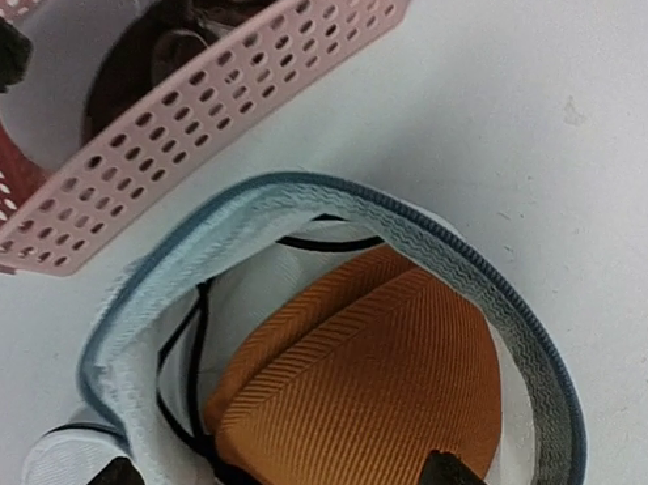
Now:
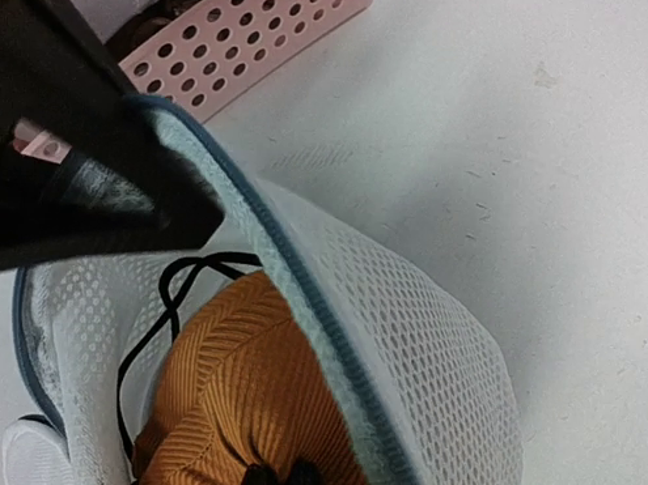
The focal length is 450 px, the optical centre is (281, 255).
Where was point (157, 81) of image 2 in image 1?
[186, 109]
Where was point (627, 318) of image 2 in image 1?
[634, 359]
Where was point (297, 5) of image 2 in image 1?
[333, 26]
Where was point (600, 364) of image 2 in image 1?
[606, 401]
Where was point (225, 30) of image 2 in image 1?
[260, 54]
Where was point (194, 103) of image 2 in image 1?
[219, 127]
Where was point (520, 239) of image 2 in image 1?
[543, 283]
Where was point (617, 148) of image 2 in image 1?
[637, 192]
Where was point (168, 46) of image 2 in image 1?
[201, 74]
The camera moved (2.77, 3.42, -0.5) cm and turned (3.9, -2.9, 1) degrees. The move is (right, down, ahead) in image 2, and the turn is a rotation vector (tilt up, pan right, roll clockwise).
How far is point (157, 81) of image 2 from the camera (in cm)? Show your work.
Match in image 1: (186, 109)
Lens distortion: too large to triangulate
Estimated depth ≈ 21.5 cm
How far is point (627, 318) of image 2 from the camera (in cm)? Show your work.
Match in image 1: (634, 359)
Lens distortion: too large to triangulate
Estimated depth ≈ 18.1 cm
